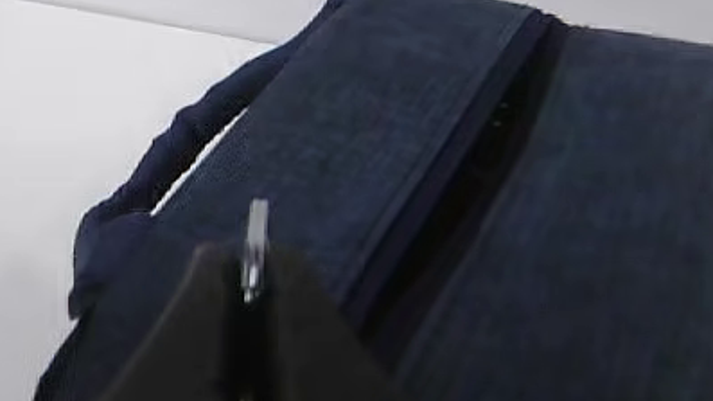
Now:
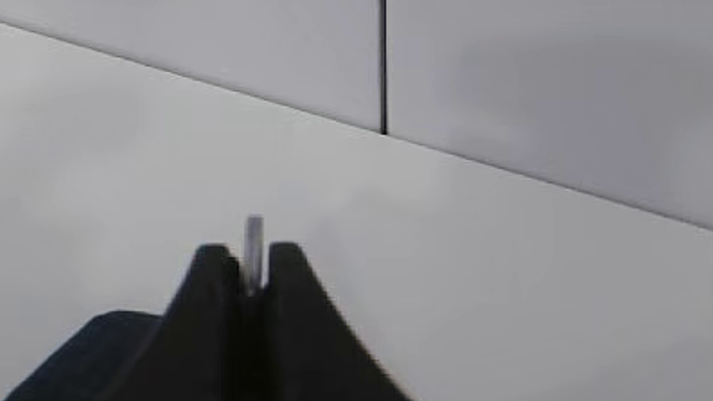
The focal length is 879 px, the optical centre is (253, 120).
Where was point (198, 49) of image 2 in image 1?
[282, 17]
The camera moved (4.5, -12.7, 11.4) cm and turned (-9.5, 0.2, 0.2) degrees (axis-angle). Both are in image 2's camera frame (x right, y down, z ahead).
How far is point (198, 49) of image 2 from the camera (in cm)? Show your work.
In image 1: (282, 17)
Lens distortion: small
Corrected for the turn = (282, 17) rotated by (9.5, -0.2, -0.2) degrees = (279, -135)
Shift in y = -135 - 49 = -184 px
Pixels from centre = -135 - 120 = -255 px
Depth = (focal length * move down - pixels from centre * move ahead) / shift = (879 * (-12.7) - (-255) * 11.4) / (-184) = (-11163.3 - (-2907)) / (-184) = -8256.3 / (-184) = 44.9 cm
